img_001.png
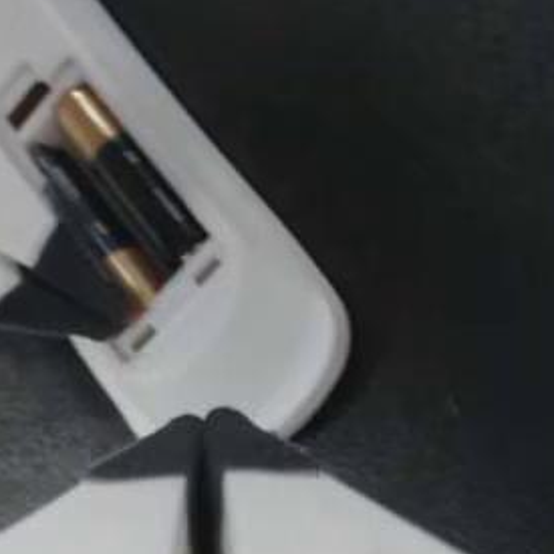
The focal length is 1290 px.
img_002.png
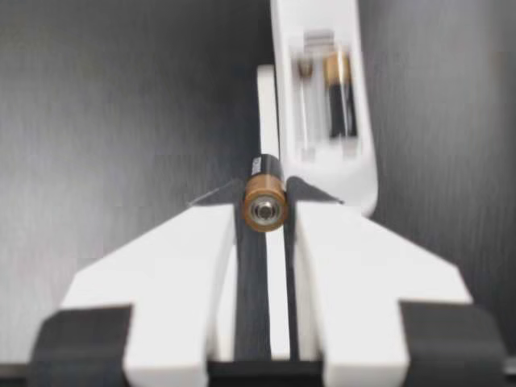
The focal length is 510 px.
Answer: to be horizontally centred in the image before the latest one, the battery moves right.
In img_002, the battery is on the right.
